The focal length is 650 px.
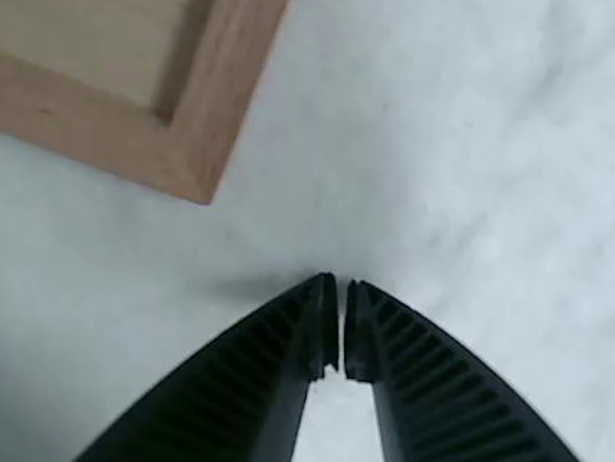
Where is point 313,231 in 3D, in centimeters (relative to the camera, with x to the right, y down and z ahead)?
(0.1, 0.0, 11.7)

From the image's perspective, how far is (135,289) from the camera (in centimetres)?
12.0

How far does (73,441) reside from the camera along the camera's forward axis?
0.425 ft

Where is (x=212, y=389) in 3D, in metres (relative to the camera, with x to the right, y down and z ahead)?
(-0.013, 0.023, 0.095)

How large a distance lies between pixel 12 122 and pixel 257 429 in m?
0.063

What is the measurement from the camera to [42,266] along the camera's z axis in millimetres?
119

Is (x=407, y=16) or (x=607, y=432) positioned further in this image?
(x=607, y=432)

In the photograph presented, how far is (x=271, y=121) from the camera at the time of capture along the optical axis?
111 mm

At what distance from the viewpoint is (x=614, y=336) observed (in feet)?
0.408

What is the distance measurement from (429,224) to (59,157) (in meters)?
0.065

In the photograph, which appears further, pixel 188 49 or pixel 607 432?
pixel 607 432

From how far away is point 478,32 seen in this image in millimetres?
107

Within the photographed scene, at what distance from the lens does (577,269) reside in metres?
0.120

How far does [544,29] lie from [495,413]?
64 mm

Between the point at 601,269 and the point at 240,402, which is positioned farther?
the point at 601,269

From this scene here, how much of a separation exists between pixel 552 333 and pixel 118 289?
0.269 feet

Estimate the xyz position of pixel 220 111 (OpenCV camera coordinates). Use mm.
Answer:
(-15, -20, 110)

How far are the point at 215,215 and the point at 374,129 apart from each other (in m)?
0.032

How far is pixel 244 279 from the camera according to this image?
12.0cm

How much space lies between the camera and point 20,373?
0.410ft

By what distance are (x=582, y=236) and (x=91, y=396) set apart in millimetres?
97
